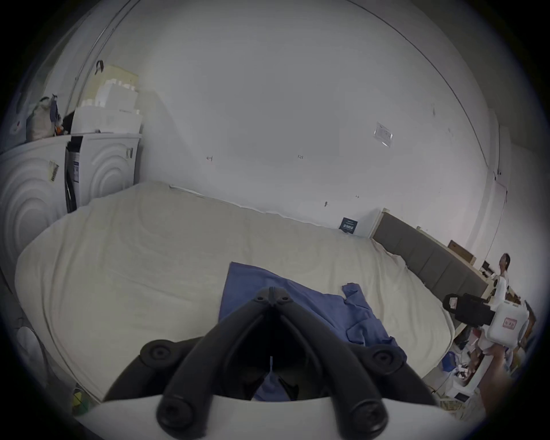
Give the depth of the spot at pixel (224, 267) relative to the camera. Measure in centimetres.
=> That's 48.7cm.
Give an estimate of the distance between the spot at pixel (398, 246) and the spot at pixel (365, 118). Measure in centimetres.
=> Approximately 109.2cm.
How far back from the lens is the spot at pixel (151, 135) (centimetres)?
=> About 92.6cm from the camera.
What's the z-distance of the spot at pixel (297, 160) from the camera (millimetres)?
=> Depth: 1156mm.
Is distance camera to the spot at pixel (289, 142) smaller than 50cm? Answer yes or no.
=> no
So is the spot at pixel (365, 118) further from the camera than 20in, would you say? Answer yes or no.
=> yes
